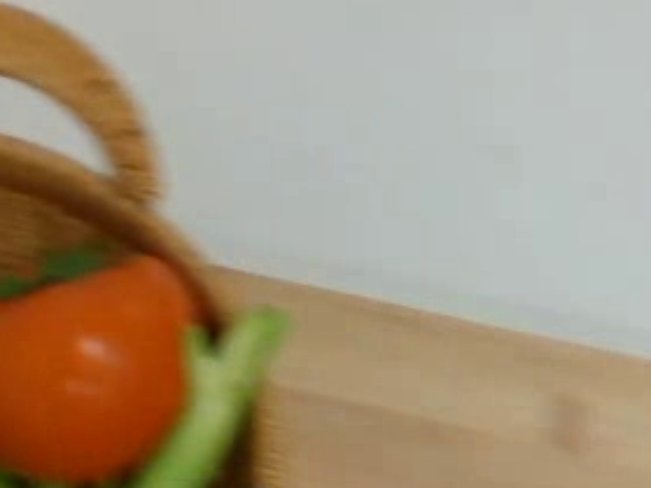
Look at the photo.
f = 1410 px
At what distance from the camera does the spot at (87,204) appear? Answer: roughly 0.500 metres
How far does the red tomato at pixel (66,365) sit from the spot at (43,234)? Answer: roughly 0.095 metres
Next, the distance between the spot at (353,122) and the spot at (127,323). Answer: roughly 0.194 metres
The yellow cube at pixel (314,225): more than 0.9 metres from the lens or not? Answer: I can't see the yellow cube here.
